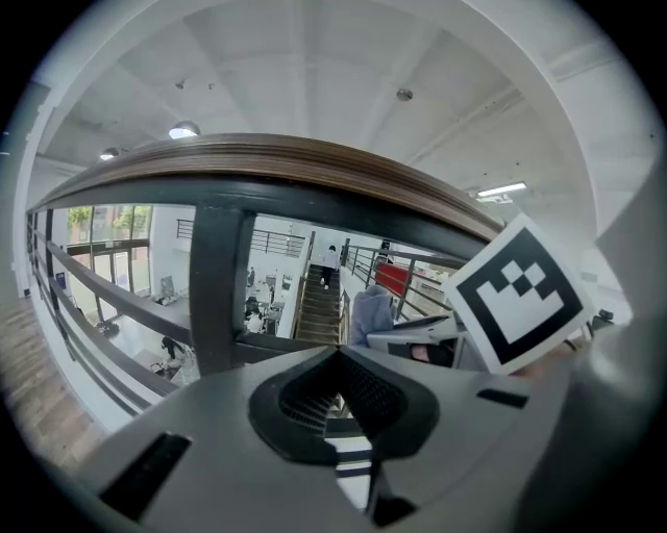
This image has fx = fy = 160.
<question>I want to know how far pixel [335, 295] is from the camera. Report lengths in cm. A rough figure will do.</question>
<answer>Around 527 cm.</answer>
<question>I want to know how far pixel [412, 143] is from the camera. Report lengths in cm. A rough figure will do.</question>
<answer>Around 281 cm.</answer>
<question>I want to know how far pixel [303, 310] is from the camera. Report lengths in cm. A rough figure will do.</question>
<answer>Around 458 cm.</answer>
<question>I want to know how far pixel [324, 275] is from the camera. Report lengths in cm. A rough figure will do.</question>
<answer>Around 569 cm.</answer>
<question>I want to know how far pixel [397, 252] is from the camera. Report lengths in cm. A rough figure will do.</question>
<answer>Around 224 cm.</answer>
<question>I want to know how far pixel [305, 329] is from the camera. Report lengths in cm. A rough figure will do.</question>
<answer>Around 418 cm.</answer>
